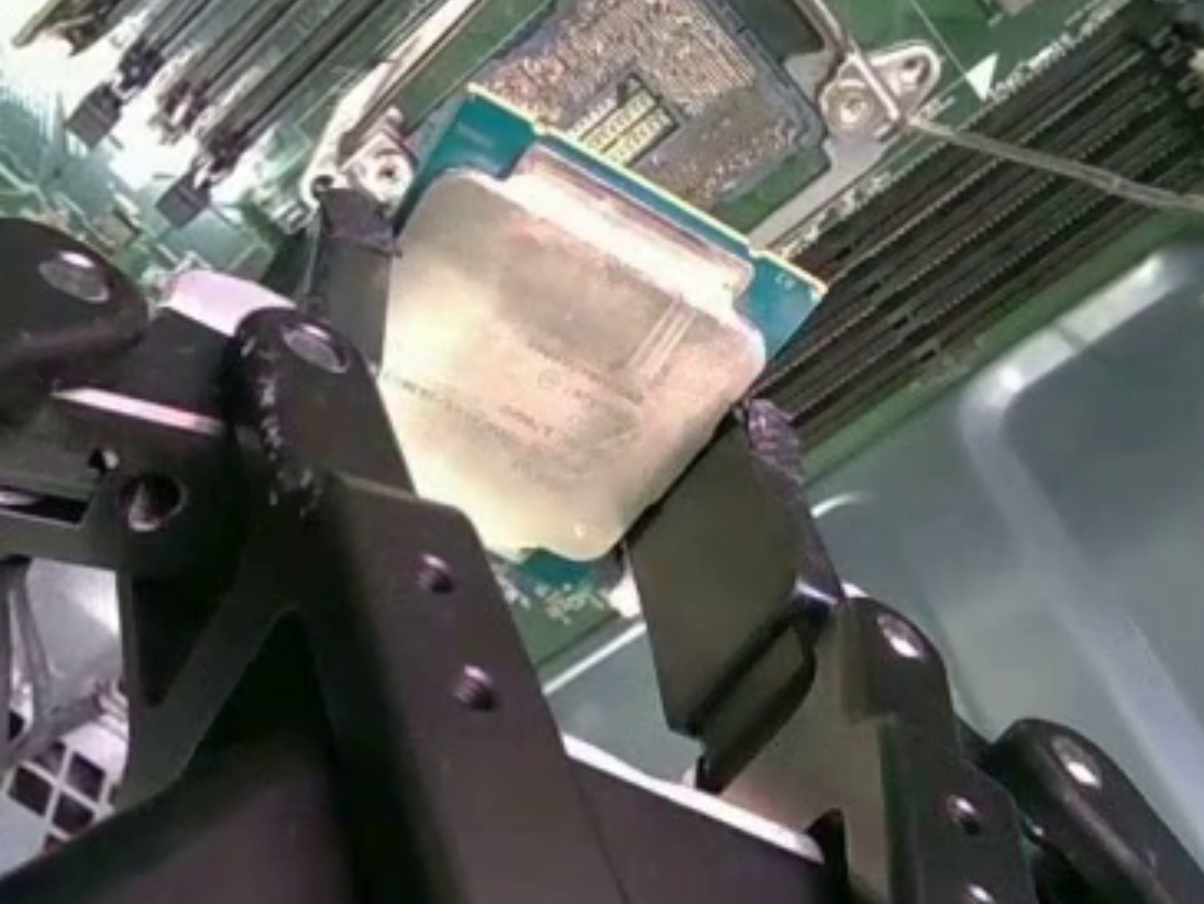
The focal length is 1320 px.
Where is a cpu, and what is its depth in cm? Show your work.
Location: (559, 367)
Endpoints: (389, 255), (703, 443)
Span in pixels = √((703 − 389)² + (443 − 255)²) = 366 px
Real span ≈ 4.2 cm
Depth = focal length × real span / span in pixels = 1320 × 4.2 / 366 = 15.1 cm
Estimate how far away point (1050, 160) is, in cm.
24.1
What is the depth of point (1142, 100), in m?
0.235
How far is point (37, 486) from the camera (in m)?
0.100
